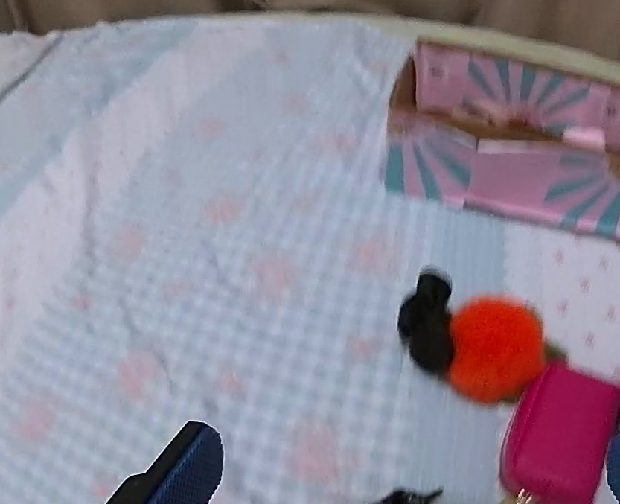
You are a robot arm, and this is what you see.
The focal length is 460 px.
What's the depth of the point at (333, 477) in this frame?
Answer:
283 mm
What's the depth of the point at (327, 145) in this frame?
Answer:
527 mm
What's the depth of the point at (501, 144) in this frame?
Answer:
370 mm
What's the depth of the point at (424, 421) in this frame?
Answer:
306 mm
What's the depth of the point at (243, 377) in this frame?
Answer:
341 mm
What's the depth of the point at (255, 285) in this frame?
Answer:
400 mm
So how far away from us is the point at (147, 189) in this picture?
Answer:
503 mm
